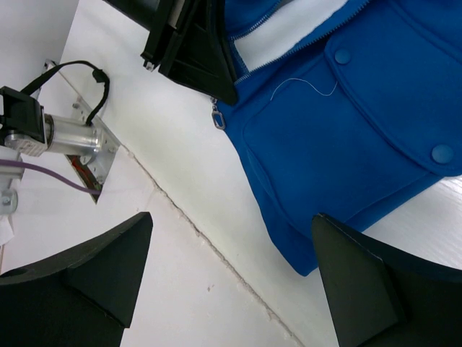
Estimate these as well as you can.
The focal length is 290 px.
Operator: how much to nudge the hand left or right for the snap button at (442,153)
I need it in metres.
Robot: 0.151m right
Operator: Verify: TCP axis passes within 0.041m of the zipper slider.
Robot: No
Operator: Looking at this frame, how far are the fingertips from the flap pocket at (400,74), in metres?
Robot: 0.185m
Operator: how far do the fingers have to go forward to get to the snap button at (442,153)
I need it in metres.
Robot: 0.062m
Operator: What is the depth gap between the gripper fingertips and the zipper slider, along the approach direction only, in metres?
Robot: 0.207m
